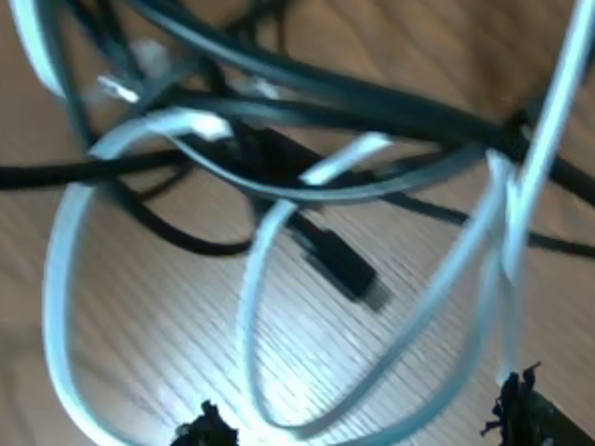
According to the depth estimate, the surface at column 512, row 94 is 0.257 metres from the camera.
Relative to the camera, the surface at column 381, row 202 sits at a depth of 0.276 metres.
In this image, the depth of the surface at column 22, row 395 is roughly 0.339 metres.
